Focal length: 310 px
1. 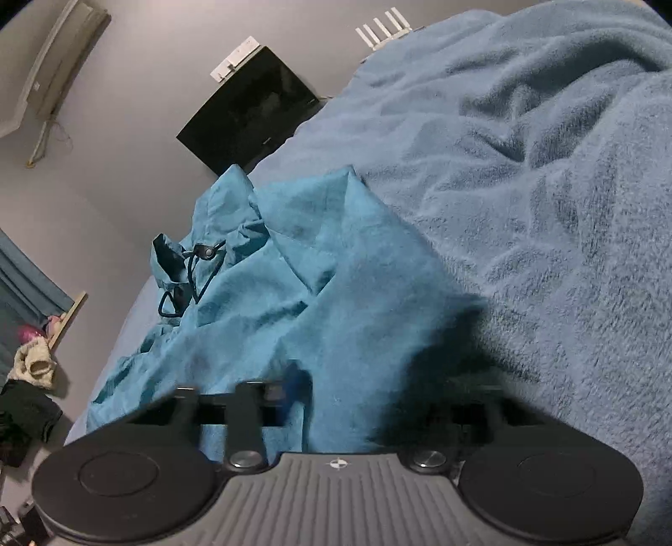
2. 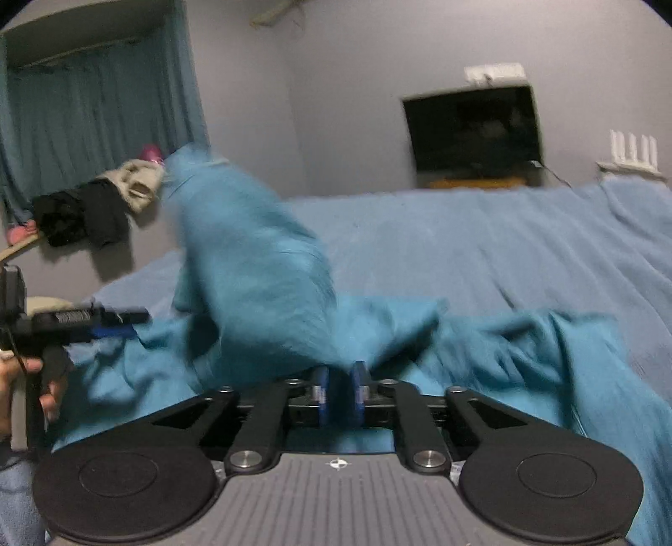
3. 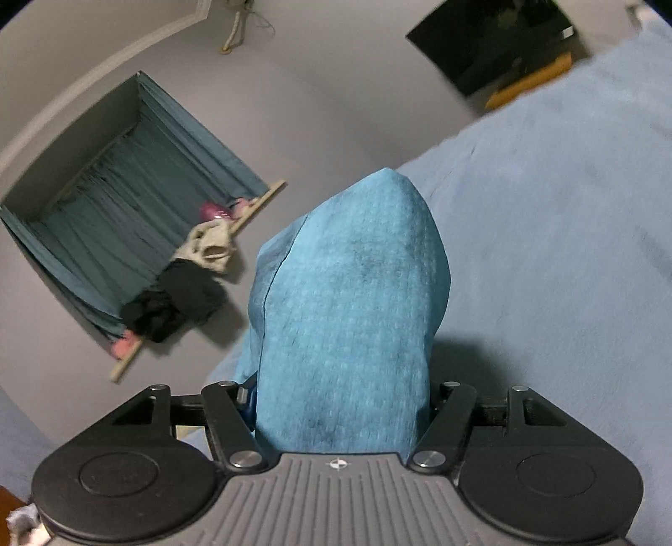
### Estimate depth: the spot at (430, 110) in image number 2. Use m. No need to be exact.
1.4

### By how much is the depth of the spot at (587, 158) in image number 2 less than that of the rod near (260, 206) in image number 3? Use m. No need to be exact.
1.0

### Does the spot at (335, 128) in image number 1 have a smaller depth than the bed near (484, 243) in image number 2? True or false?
False.

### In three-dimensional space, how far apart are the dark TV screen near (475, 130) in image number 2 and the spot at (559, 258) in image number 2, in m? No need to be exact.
1.4

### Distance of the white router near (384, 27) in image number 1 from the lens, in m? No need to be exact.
1.3

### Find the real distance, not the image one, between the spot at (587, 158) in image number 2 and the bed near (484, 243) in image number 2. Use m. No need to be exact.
1.4

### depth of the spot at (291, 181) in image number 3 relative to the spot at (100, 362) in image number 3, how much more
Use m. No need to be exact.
0.6

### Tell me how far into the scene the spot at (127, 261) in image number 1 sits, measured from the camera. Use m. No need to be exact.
2.1

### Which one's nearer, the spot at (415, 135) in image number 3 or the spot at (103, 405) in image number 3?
spot at (103, 405) in image number 3

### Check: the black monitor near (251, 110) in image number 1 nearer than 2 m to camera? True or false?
True.

